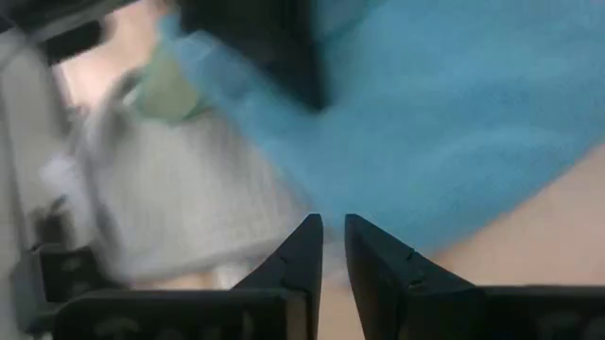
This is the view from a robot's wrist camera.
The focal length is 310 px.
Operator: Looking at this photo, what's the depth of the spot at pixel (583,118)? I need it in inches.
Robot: ~5.0 inches
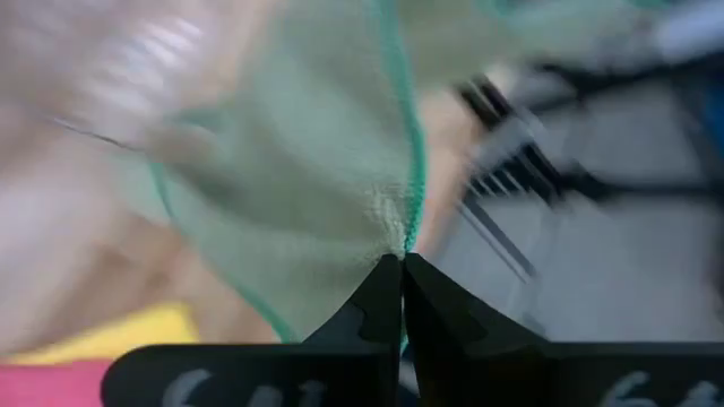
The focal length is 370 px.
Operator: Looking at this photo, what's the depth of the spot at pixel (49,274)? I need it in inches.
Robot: ~13.9 inches
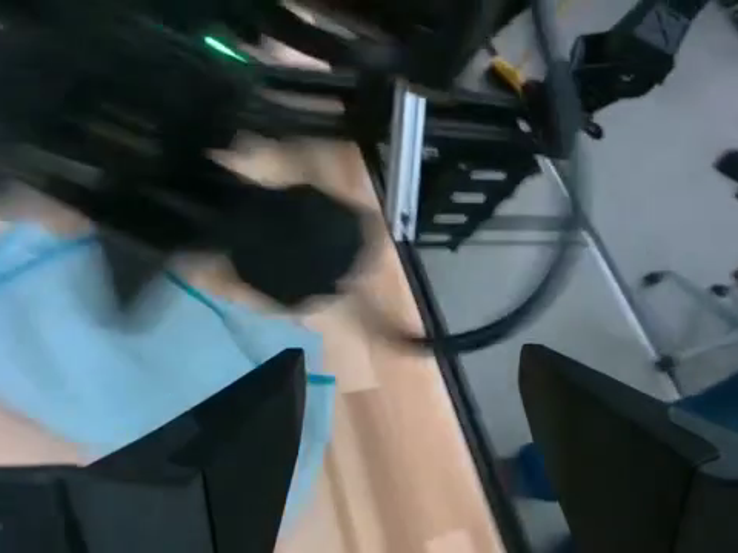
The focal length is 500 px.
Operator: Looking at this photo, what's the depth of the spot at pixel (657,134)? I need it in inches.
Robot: ~106.7 inches
